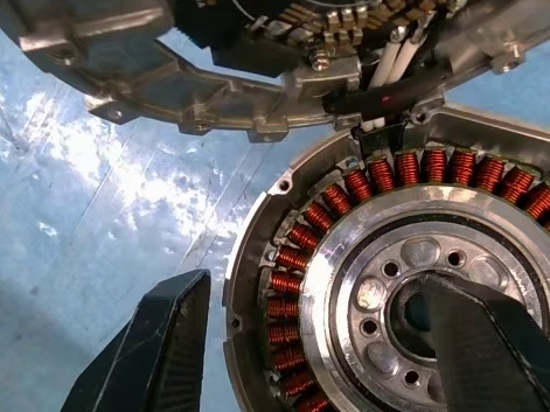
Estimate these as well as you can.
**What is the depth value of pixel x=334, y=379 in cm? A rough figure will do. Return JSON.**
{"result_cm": 11}

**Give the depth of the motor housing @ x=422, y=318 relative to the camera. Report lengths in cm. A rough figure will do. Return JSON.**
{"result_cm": 11}

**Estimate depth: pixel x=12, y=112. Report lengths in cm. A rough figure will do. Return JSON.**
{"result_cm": 18}

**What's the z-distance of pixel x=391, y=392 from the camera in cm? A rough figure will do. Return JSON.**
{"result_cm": 11}

